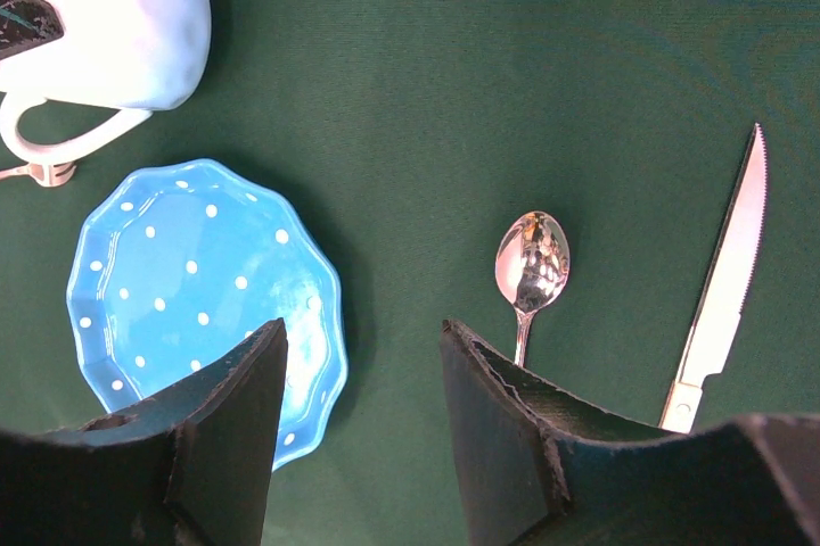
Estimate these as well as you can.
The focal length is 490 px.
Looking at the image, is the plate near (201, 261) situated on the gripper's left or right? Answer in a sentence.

The side of the gripper that the plate near (201, 261) is on is the left.

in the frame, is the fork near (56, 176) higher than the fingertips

Yes.

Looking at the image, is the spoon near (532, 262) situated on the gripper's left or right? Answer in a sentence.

The side of the gripper that the spoon near (532, 262) is on is the right.

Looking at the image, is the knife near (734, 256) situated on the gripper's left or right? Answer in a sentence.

The side of the gripper that the knife near (734, 256) is on is the right.

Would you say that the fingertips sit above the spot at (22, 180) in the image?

No.

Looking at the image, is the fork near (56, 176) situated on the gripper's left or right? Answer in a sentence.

The side of the gripper that the fork near (56, 176) is on is the left.

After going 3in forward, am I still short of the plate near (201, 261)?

Yes

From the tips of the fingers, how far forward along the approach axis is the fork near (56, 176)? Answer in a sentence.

Projected onto the approach axis, the distance from the fingertips to the fork near (56, 176) comes to 0.184m.

